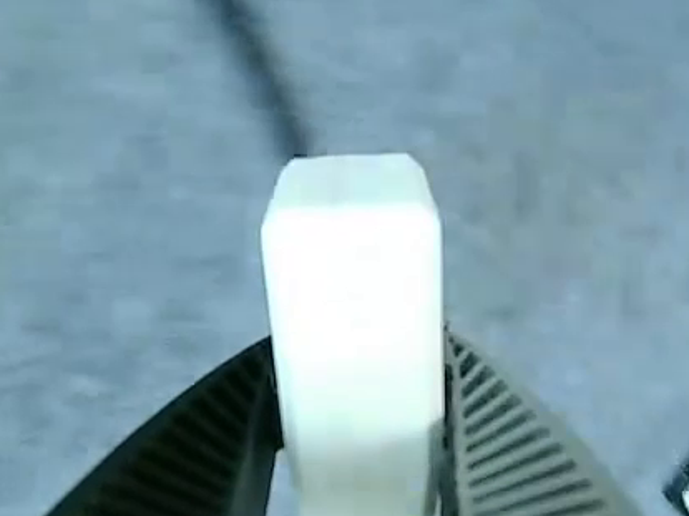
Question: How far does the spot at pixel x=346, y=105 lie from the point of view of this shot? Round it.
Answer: 15 centimeters

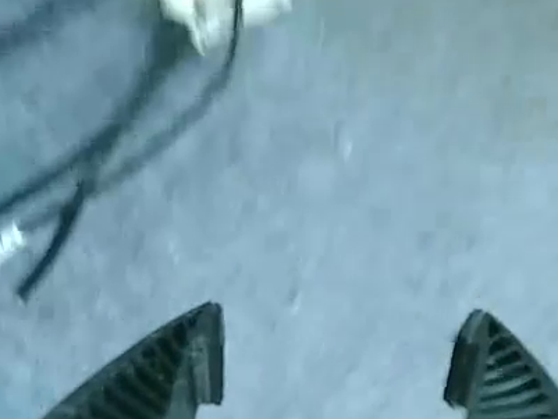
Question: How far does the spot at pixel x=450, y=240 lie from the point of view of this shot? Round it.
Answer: 26 centimeters

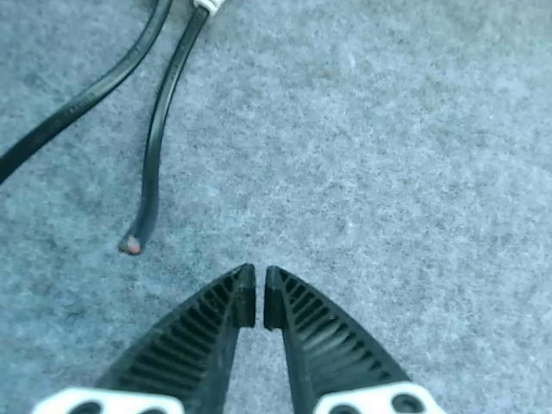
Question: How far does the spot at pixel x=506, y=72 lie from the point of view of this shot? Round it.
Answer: 18 centimeters

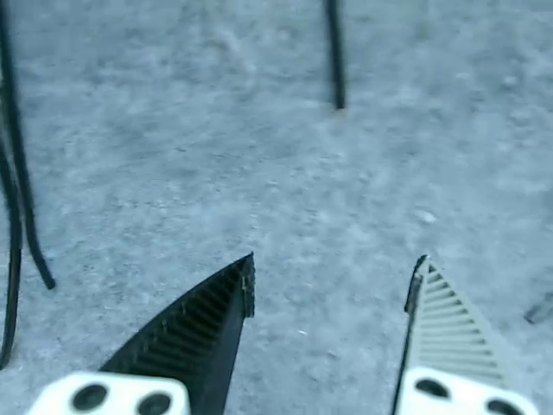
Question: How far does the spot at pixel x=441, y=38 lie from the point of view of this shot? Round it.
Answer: 13 centimeters

